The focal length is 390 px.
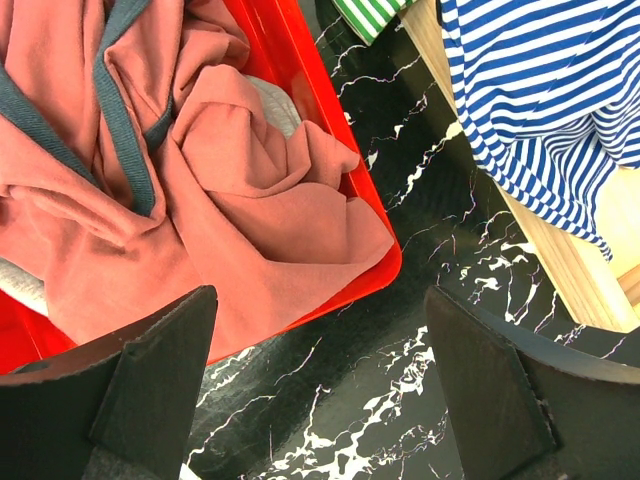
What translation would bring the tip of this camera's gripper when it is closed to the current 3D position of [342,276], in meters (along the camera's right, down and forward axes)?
(0.012, -0.002, 0.060)

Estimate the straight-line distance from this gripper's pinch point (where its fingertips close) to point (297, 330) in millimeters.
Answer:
181

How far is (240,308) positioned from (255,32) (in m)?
0.234

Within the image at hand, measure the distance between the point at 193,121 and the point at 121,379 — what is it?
0.161 meters

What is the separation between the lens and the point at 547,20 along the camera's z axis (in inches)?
7.97

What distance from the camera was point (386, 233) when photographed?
0.772 feet

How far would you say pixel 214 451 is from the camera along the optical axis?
1.030 ft

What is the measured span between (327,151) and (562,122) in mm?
148

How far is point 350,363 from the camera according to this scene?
1.069ft

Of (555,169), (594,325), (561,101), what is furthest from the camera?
(594,325)

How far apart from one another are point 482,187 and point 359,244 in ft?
0.568

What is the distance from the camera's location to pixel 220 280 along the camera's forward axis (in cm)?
20.9

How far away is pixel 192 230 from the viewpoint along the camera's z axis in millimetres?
212

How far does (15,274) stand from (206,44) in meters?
0.199

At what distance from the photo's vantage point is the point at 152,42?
21.4 centimetres

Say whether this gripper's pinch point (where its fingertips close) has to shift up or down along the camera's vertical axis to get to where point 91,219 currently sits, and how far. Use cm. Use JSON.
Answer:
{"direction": "up", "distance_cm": 3.2}

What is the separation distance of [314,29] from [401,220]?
0.583 feet

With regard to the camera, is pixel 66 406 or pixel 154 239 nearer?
pixel 66 406

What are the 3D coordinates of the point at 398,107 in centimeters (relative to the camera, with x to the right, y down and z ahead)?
(6.4, -11.7, 33.5)

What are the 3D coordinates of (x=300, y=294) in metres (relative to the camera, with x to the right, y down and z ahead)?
(-0.012, 0.026, 0.204)

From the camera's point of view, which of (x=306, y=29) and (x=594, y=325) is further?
(x=594, y=325)

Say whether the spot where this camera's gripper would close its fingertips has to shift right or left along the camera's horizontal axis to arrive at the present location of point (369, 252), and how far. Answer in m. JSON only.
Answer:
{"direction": "right", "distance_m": 0.028}

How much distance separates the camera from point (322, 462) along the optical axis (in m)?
0.322

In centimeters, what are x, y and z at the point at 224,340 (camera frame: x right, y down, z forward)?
(-5.5, 5.3, 21.5)

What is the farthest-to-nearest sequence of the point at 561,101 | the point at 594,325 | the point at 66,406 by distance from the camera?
the point at 594,325
the point at 561,101
the point at 66,406

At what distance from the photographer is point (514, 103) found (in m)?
0.231
